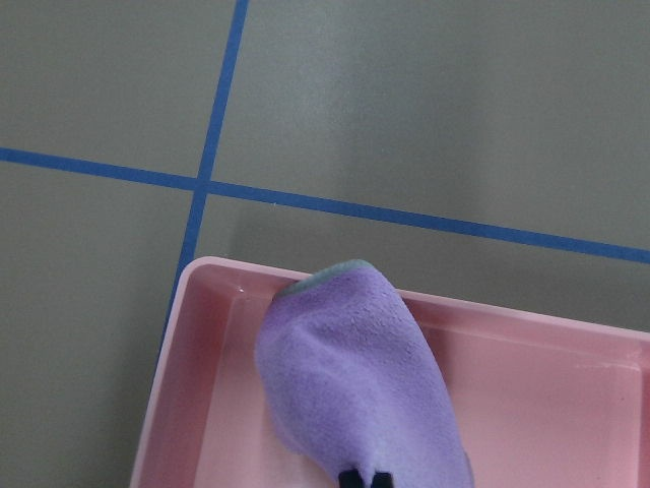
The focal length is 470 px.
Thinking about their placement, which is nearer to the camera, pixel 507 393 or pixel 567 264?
pixel 507 393

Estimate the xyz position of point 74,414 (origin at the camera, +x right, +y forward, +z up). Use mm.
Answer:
(-176, 327, -120)

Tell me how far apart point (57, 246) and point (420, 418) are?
0.944 ft

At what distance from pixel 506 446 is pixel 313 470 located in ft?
0.44

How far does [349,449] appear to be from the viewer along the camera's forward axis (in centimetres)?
17.8

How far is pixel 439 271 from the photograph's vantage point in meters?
0.35

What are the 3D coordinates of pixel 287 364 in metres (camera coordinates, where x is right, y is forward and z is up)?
(-0.017, 0.210, -0.055)

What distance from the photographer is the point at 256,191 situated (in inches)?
14.12

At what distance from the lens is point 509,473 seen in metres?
0.32

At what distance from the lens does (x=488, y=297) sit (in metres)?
0.35

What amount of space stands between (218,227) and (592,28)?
0.35 m

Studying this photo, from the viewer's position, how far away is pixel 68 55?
37.4cm

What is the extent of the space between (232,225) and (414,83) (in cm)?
18.4

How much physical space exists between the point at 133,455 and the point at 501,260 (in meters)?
0.30

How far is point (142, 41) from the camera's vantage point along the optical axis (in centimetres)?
37.8

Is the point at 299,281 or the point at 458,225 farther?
the point at 458,225

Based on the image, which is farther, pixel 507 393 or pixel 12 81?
pixel 12 81

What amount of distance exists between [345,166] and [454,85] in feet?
0.37

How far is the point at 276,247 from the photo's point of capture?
13.83 inches

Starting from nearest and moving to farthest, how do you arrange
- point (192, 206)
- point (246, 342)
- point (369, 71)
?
point (246, 342), point (192, 206), point (369, 71)

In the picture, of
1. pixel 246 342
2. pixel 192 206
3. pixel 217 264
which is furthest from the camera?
pixel 192 206

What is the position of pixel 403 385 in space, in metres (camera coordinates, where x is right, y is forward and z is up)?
(0.036, 0.217, -0.066)

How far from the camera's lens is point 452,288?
35.0 cm
